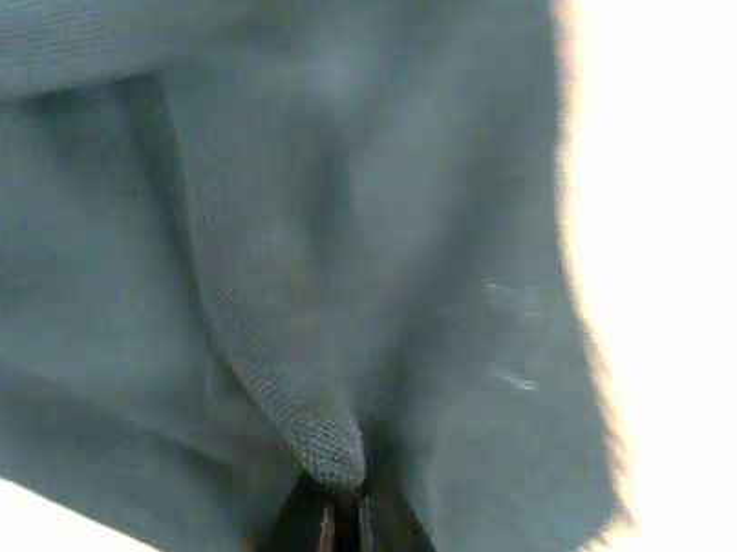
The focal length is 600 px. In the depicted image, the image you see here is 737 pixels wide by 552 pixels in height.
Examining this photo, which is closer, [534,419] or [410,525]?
[410,525]

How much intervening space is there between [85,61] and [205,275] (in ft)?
0.169

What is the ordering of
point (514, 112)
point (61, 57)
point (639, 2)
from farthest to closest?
1. point (639, 2)
2. point (514, 112)
3. point (61, 57)

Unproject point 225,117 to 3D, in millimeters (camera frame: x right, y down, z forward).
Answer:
(-30, -34, 125)

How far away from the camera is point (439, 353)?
0.136 metres

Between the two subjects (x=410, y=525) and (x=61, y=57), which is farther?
(x=61, y=57)

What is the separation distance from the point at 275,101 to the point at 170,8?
0.097 ft

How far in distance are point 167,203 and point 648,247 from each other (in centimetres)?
13.3

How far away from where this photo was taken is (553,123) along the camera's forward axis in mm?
152

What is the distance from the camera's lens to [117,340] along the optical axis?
12.4 centimetres

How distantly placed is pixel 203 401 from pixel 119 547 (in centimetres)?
4.0

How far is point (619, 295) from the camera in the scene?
0.172 metres

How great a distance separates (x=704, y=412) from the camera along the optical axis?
186mm

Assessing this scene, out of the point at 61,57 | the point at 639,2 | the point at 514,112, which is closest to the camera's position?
the point at 61,57

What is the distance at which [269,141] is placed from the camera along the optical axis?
0.127 meters

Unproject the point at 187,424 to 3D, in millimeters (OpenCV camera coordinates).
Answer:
(-39, 32, 125)

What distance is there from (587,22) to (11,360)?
0.165 metres

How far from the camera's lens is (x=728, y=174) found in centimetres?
18.2

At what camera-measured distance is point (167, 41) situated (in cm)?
12.4

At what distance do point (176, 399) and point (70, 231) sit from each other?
0.042m

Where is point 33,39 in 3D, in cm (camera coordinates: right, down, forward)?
(-6.9, -4.9, 11.9)

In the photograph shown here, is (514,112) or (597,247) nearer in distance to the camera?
(514,112)

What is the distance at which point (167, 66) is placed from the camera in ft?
0.408
